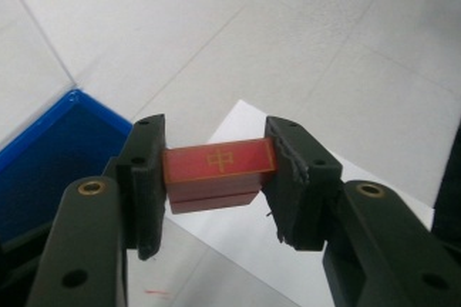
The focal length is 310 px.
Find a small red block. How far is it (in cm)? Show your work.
Position in the image: (216, 174)
Edges: (165, 182), (275, 168)
Size in the image = sqrt((275 - 165)^2 + (182 - 168)^2) = 111 px
True size: about 3.5 cm
Depth = focal length * true size / size in the image = 310 * 3.5 / 111 = 9.8 cm
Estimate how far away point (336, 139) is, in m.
0.218
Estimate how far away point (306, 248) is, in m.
0.090
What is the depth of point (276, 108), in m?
0.226
